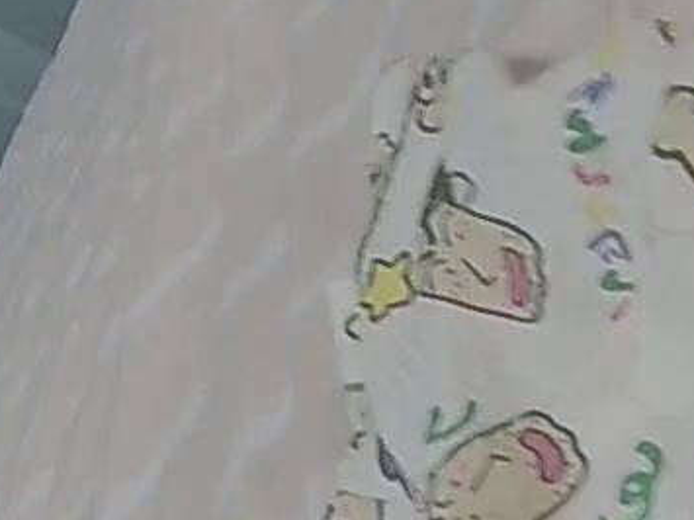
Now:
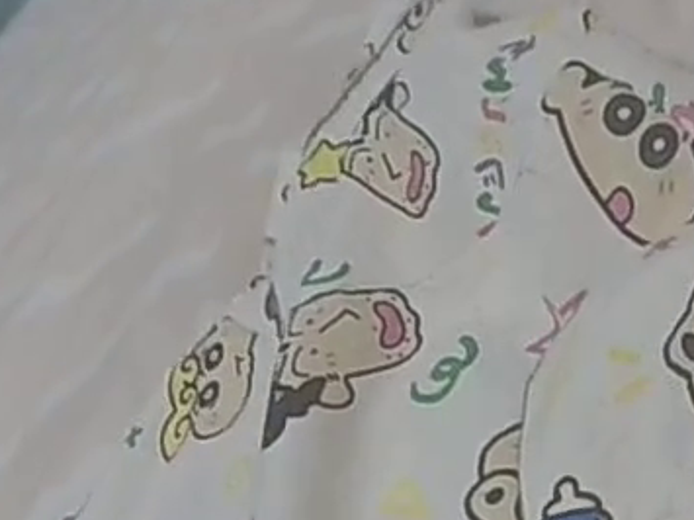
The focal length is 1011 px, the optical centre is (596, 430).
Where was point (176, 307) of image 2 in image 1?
[272, 487]
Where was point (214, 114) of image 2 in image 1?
[227, 260]
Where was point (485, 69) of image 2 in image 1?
[562, 127]
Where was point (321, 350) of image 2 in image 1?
[482, 513]
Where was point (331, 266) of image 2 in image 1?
[454, 410]
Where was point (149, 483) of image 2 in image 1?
out of view
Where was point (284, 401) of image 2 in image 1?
out of view
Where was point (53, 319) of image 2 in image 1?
out of view
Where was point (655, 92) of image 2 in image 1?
out of view
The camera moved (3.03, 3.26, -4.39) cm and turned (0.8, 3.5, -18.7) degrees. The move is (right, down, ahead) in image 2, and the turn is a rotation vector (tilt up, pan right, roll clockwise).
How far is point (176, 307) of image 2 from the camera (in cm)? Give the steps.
Same point in image 1: (272, 487)
Lens distortion: too large to triangulate
Estimated depth ≈ 39.5 cm
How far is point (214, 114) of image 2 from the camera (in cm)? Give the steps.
Same point in image 1: (227, 260)
Lens distortion: too large to triangulate
Estimated depth ≈ 47.4 cm
